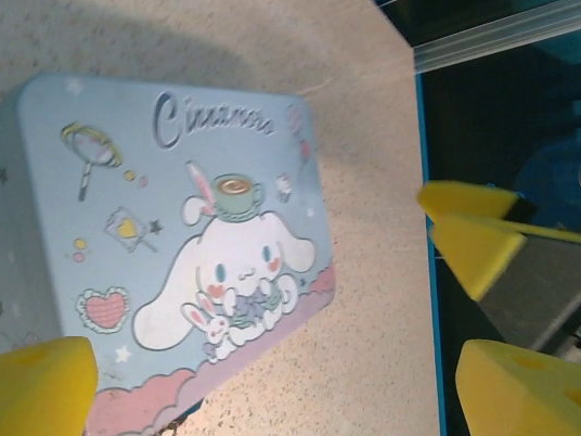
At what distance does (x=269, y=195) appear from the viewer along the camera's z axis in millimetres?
220

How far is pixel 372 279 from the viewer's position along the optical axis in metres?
0.50

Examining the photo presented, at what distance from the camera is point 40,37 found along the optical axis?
0.653 ft

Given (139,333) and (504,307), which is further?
(504,307)

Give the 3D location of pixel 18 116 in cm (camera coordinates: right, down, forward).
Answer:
(-8.1, -3.0, 12.0)

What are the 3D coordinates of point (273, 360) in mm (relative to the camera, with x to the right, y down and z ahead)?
(-13, 112, 335)

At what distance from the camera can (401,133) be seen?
64.0cm

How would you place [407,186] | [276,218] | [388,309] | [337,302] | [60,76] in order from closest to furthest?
1. [60,76]
2. [276,218]
3. [337,302]
4. [388,309]
5. [407,186]

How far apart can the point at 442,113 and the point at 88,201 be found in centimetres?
74.0

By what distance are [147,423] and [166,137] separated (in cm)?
10.6

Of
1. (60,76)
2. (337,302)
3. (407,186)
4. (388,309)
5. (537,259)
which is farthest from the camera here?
(407,186)

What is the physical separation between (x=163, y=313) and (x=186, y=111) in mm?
83

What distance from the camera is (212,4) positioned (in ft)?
1.01

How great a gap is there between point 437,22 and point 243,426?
2.202ft

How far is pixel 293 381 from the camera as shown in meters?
0.35

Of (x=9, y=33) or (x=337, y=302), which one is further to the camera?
(x=337, y=302)

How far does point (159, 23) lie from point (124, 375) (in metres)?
0.22

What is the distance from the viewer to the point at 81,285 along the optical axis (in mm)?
132

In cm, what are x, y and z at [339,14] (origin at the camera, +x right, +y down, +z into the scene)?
(5.9, -24.2, 49.7)

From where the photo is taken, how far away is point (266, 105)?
22.4 centimetres

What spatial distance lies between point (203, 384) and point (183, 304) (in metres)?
0.04

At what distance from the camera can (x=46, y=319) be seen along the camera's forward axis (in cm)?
13.0

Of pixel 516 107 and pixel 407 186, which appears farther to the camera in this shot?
pixel 516 107
